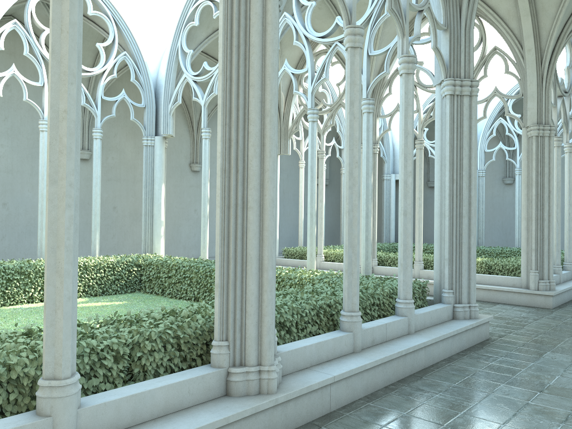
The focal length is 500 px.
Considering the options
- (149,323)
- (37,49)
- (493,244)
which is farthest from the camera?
(493,244)

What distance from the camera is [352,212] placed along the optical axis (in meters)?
5.64

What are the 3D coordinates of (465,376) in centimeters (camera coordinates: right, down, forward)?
(215, 193, 592)

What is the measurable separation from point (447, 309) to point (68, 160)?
6.01m

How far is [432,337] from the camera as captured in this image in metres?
6.35

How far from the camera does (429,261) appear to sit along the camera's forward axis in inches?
529

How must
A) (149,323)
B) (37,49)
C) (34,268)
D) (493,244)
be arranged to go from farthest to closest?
(493,244) → (37,49) → (34,268) → (149,323)

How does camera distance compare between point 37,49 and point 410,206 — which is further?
point 37,49

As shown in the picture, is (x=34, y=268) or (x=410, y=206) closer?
(x=410, y=206)

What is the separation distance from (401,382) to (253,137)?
3339 mm

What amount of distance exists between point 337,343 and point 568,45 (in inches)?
500

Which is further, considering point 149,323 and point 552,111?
point 552,111

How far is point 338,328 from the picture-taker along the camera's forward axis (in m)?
6.06

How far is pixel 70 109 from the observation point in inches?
125

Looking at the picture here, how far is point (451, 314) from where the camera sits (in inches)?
297

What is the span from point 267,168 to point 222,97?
2.34 ft

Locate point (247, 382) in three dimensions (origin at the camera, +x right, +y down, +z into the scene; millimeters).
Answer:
(-326, 1409, 4158)

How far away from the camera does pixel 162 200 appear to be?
43.7 feet

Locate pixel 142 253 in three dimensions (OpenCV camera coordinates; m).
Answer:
(-3.85, 1.05, 13.26)

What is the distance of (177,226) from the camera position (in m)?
19.1

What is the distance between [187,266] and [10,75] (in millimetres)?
5692

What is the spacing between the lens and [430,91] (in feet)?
43.1

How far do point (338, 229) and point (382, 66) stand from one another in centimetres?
1399
